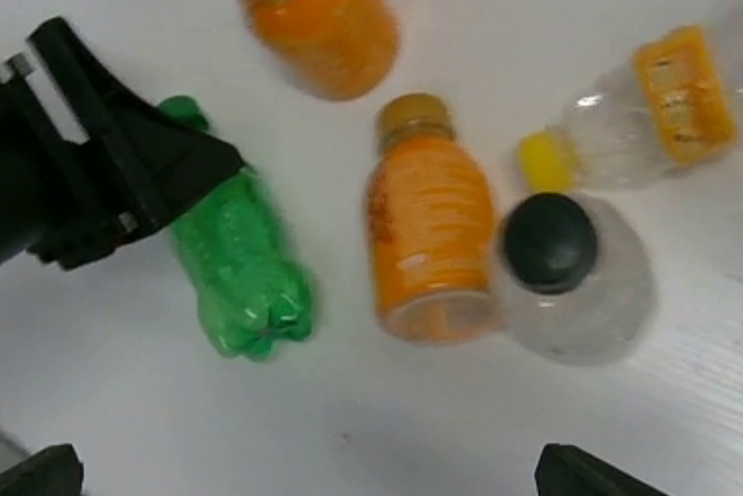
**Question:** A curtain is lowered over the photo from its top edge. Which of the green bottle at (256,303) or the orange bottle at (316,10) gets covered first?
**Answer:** The orange bottle.

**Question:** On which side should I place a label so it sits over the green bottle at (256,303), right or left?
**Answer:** Left.

